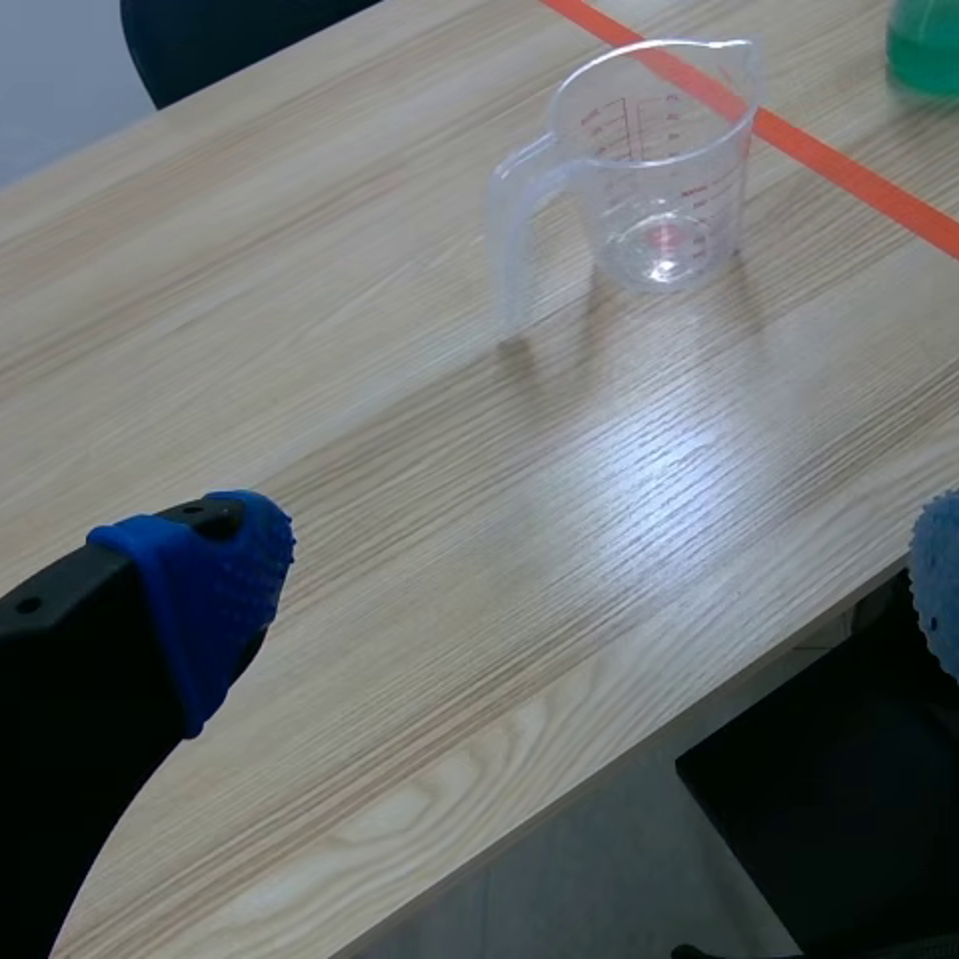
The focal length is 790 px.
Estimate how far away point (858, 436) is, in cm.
32.9
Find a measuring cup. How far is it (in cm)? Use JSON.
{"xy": [650, 164], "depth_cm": 31.6}
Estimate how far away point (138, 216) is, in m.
0.520
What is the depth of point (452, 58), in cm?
55.7
